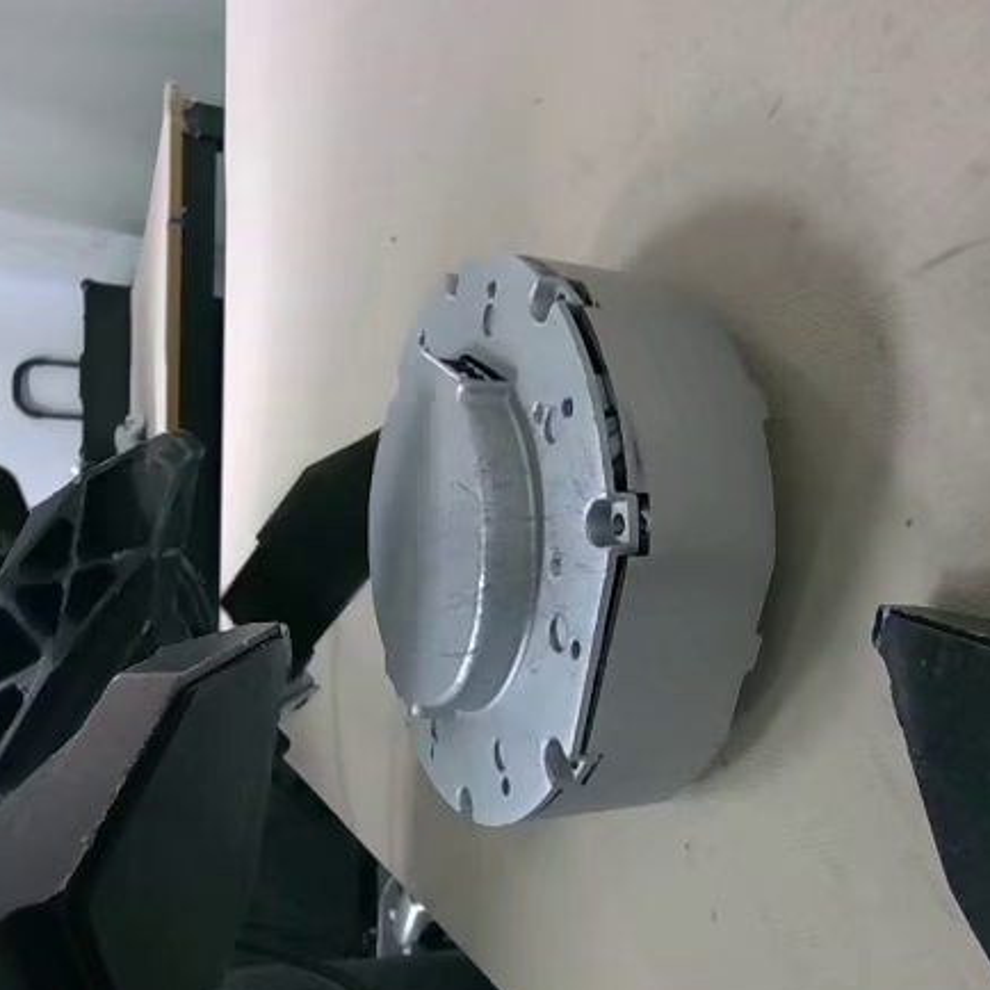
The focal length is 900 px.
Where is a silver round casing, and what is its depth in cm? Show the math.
Position in the image: (573, 496)
Edge pixels: (571, 268), (571, 813)
Span in the image = 813 - 268 = 545 px
Real span ~ 6.9 cm
Distance = focal length * real span / span in the image = 900 * 6.9 / 545 = 11.4 cm
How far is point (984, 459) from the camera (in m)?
0.099
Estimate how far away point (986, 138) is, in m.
0.098
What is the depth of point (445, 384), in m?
0.128
